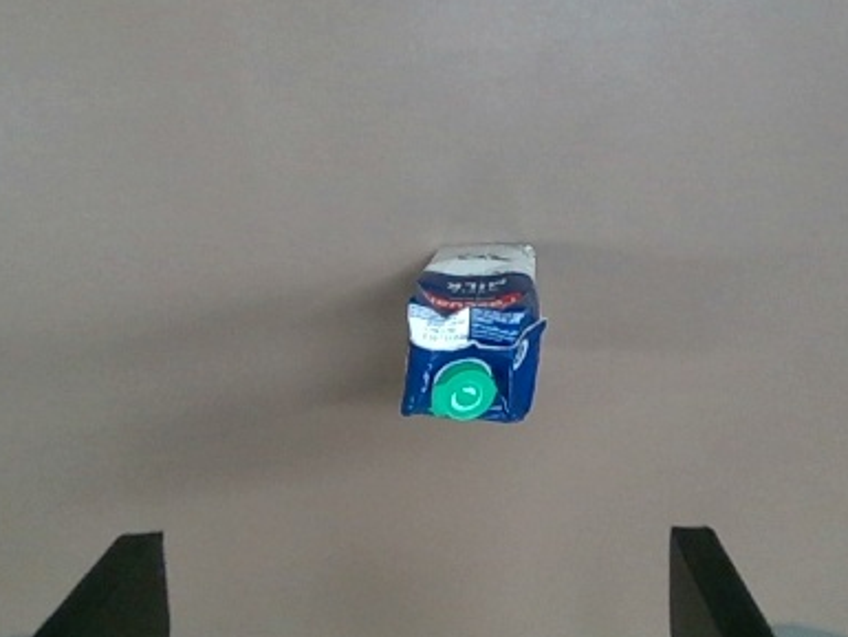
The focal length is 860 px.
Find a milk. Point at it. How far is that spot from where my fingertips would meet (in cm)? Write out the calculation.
Where the fingertips would meet: at (417, 543), depth ~ 16.4 cm
Milk: at (470, 336), depth ~ 44.7 cm
Forward = object depth - fingertip depth = 44.7 - 16.4 = 28.3 cm
Right of the fingertips ~ 0.9 cm
Down from the fingertips ~ -0.6 cm
Distance = sqrt(forward**2 + right**2 + down**2) = sqrt(28.3**2 + 0.9**2 + (-0.6)**2) = 28.3 cm
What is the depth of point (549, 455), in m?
0.662
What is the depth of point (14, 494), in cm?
66.4
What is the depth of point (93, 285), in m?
0.641
